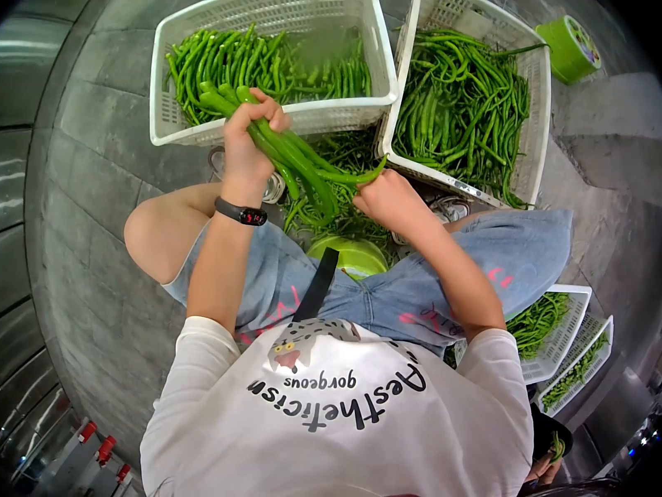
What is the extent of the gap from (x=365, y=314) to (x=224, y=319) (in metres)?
0.22

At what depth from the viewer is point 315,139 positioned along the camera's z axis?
26.94 inches

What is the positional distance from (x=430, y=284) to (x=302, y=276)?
222 millimetres

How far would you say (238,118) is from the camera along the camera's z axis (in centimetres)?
22.4

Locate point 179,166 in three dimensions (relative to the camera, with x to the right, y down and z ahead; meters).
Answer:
(-0.516, -0.288, 0.732)

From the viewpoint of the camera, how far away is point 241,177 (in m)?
0.27

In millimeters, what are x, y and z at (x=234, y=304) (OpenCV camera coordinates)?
(-130, 76, 322)

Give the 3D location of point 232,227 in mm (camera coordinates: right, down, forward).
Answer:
(-117, -25, 288)

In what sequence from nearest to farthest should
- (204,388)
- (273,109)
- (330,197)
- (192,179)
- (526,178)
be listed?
(204,388), (273,109), (330,197), (526,178), (192,179)

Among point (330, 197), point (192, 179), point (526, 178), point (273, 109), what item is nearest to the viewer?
point (273, 109)

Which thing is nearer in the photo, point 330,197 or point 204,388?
point 204,388

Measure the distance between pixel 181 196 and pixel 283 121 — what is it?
0.724 feet

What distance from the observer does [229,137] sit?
23.4cm

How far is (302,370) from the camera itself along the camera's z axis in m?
0.26

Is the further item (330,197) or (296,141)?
(330,197)

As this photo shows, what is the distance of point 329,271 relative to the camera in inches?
18.70

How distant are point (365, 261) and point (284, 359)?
370 millimetres

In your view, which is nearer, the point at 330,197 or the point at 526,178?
the point at 330,197

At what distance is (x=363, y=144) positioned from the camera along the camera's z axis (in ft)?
2.25

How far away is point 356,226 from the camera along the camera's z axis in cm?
71.0

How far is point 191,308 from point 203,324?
0.136 feet

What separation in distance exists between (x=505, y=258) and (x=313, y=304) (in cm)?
33.1

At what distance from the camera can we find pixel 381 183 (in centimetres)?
32.0
